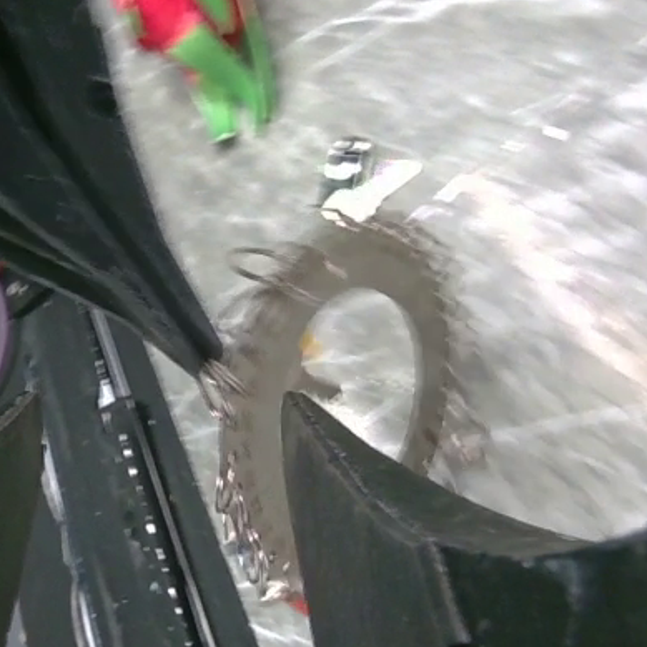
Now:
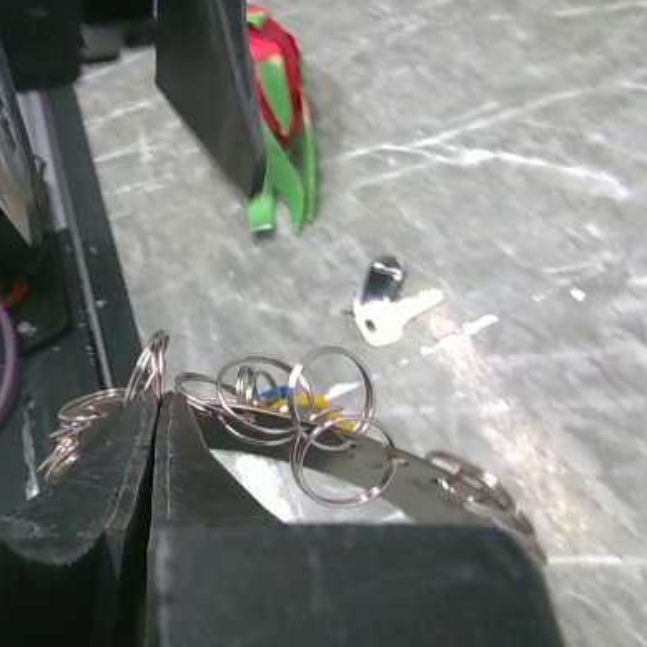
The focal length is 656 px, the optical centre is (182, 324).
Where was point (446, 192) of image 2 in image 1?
[405, 54]
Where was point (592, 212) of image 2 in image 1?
[562, 36]
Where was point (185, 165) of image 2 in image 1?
[145, 92]
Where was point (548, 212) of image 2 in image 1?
[513, 48]
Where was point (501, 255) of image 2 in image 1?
[467, 108]
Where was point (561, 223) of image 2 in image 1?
[528, 57]
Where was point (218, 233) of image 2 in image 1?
[183, 154]
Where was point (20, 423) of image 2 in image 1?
[22, 380]
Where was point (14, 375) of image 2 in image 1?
[8, 334]
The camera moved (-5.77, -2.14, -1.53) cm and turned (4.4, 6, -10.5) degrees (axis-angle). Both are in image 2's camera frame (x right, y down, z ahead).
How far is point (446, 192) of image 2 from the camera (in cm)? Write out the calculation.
In image 1: (405, 54)
Lens distortion: small
Corrected for the turn = (405, 54) rotated by (-4.4, -6, 10.5) degrees = (364, 155)
Shift in x = 364 - 446 = -82 px
Pixels from centre = 364 - 182 = 182 px
Depth = (focal length * move right - pixels from centre * move ahead) / shift = (656 * (-5.77) - 182 * (-1.53)) / (-82) = (-3785.12 - (-278.46)) / (-82) = -3506.66 / (-82) = 42.8 cm
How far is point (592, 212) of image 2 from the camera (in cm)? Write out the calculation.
In image 1: (562, 36)
Lens distortion: small
Corrected for the turn = (562, 36) rotated by (-4.4, -6, 10.5) degrees = (505, 169)
Shift in x = 505 - 592 = -87 px
Pixels from centre = 505 - 182 = 323 px
Depth = (focal length * move right - pixels from centre * move ahead) / shift = (656 * (-5.77) - 323 * (-1.53)) / (-87) = (-3785.12 - (-494.19)) / (-87) = -3290.93 / (-87) = 37.8 cm
